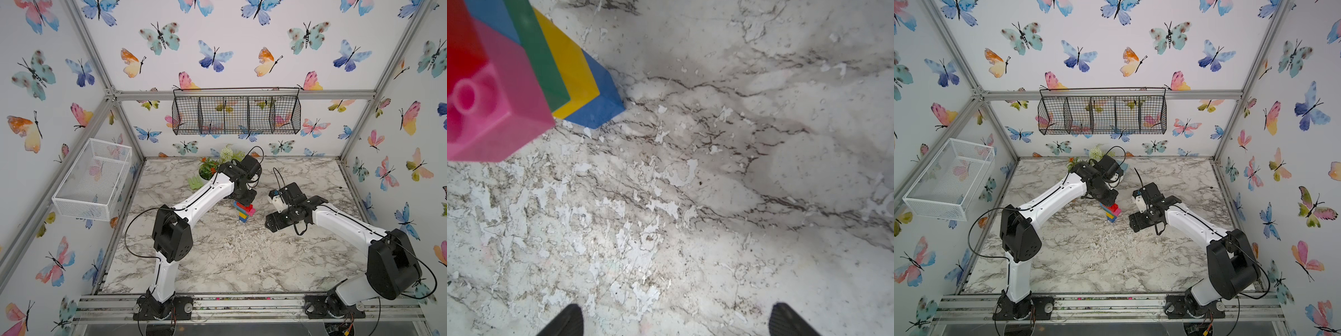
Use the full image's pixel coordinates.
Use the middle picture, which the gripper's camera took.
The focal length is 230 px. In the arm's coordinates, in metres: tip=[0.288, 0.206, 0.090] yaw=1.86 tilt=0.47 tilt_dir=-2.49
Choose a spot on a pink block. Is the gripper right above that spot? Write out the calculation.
Pink block: pixel (496, 76)
Where the gripper would land: (690, 256)
Error right in the picture ~ -0.049 m
Error up in the picture ~ 0.082 m
Picture right, in the arm's axes = (cos(yaw), sin(yaw)) = (cos(1.86), sin(1.86)) = (-0.285, 0.958)
Picture up, in the arm's axes = (-sin(yaw), cos(yaw)) = (-0.958, -0.285)
Move = error right * picture right + error up * picture up = -0.049 * (-0.285, 0.958) + 0.082 * (-0.958, -0.285) = (-0.065, -0.070) m
New position = tip + move = (0.288, 0.206) + (-0.065, -0.070) = (0.223, 0.136) m
Length of the move = sqrt((-0.065)**2 + (-0.070)**2) = 0.096 m
Lined up (within 0.02 m)? 0.096 >= 0.02, so no
